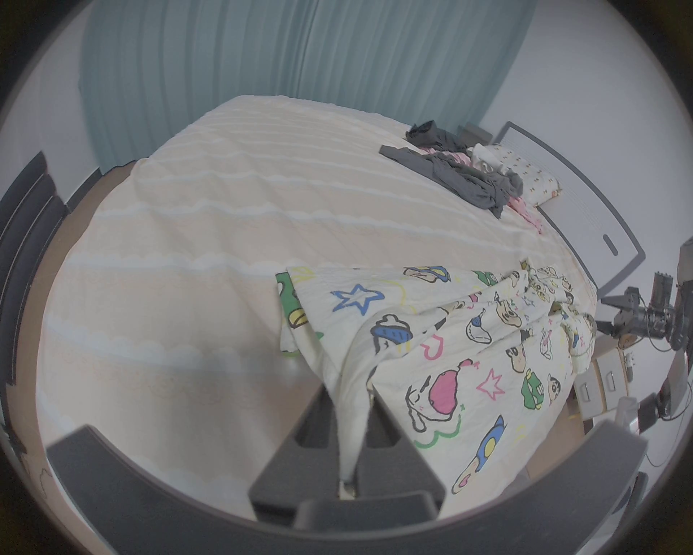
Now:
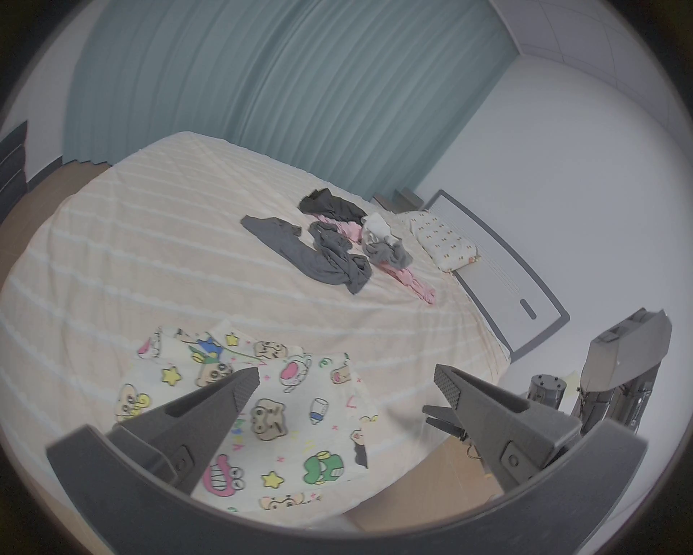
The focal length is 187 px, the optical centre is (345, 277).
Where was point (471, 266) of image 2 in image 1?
[554, 200]
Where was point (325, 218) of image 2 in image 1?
[435, 150]
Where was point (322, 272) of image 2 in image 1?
[475, 196]
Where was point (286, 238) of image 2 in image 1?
[436, 164]
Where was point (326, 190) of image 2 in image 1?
[431, 123]
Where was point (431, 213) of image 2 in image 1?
[505, 146]
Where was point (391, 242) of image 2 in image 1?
[503, 171]
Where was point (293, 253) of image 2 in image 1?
[448, 178]
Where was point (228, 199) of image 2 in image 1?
[348, 134]
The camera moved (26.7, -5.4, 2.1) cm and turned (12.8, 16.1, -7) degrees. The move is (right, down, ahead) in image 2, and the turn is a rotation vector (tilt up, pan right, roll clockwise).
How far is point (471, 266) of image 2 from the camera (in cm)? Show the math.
Same point in image 1: (554, 200)
Lens distortion: too large to triangulate
Depth ≈ 123.8 cm
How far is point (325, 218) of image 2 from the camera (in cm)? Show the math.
Same point in image 1: (435, 150)
Lens distortion: too large to triangulate
Depth ≈ 69.1 cm
